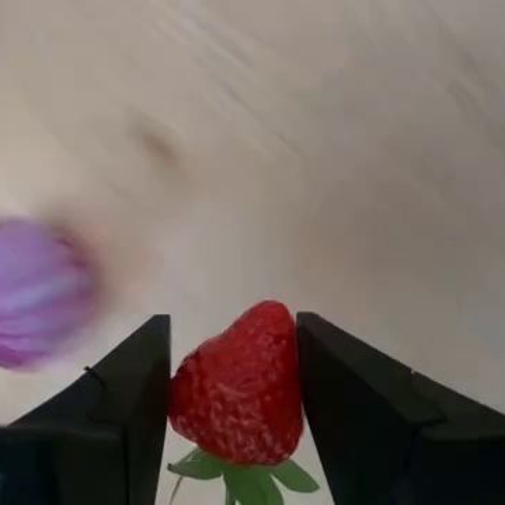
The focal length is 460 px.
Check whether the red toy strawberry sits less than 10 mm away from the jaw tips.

no

